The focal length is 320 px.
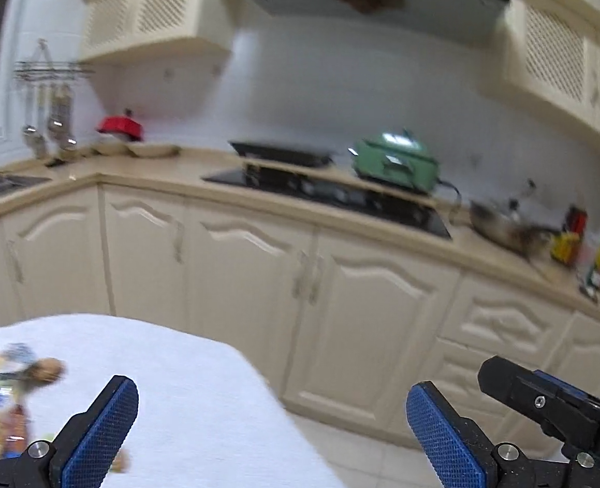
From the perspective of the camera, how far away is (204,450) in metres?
0.257

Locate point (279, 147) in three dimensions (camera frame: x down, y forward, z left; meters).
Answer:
(-0.297, 0.988, 0.057)

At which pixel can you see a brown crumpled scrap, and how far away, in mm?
(47, 371), 280 mm

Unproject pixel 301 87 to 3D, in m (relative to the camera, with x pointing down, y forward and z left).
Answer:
(-0.697, 1.357, -0.017)

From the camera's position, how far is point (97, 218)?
3.480ft

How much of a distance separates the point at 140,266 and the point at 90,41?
4.015 feet

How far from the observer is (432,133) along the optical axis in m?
1.277

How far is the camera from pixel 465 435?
2.98 inches

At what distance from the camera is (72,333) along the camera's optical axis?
36.6 centimetres

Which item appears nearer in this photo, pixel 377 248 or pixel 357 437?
pixel 377 248

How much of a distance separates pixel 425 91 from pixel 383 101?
0.629 feet

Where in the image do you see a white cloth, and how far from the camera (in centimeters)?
(192,419), 29.0 centimeters

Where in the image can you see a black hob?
(332, 191)

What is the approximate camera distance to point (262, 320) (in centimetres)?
104.7

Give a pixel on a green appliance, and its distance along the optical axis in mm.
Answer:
(397, 160), 873 mm

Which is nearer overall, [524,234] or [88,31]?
[524,234]

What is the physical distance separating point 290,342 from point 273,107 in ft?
3.325

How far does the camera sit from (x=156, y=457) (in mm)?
237

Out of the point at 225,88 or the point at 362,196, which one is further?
the point at 225,88

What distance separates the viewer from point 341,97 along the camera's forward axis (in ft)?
4.359

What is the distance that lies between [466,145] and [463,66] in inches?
14.05
